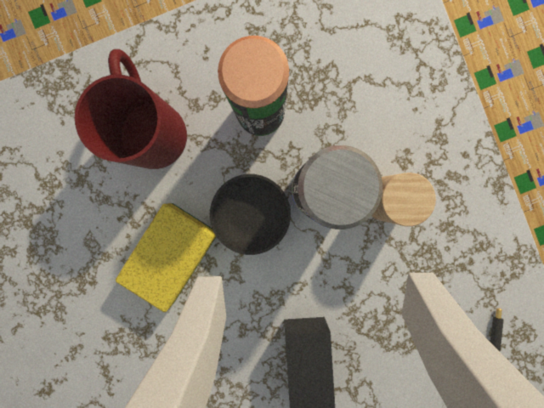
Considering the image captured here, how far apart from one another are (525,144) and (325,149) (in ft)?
4.138

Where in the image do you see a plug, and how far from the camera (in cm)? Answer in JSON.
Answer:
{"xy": [497, 330], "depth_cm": 38.2}

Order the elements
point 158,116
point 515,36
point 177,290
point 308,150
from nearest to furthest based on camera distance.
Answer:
point 158,116 < point 177,290 < point 308,150 < point 515,36

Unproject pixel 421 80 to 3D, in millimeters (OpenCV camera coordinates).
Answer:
(165, -137, 385)

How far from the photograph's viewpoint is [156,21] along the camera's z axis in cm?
38.6

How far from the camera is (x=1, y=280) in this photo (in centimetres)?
39.6

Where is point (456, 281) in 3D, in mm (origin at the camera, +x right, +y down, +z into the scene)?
(207, 87, 391)

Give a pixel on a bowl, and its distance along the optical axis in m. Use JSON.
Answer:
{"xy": [250, 214], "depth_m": 0.387}

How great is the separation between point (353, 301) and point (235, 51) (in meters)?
0.287

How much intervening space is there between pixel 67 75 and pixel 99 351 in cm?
31.4

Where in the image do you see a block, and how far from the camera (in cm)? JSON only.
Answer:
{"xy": [309, 363], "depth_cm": 35.1}

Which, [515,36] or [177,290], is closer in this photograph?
[177,290]

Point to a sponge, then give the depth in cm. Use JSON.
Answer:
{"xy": [166, 257], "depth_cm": 36.4}

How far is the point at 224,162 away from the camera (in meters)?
0.390

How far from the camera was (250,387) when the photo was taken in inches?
15.62

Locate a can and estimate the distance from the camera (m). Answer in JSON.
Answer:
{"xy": [338, 187], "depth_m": 0.268}

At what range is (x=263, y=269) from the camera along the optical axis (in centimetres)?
39.3

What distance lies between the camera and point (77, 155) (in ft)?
1.284

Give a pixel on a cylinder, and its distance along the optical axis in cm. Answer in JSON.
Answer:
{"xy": [405, 200], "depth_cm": 31.9}

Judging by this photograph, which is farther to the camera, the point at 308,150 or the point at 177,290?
the point at 308,150

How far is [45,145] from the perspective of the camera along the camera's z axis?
0.392 meters

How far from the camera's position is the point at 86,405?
0.399m

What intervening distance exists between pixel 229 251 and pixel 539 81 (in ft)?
4.407
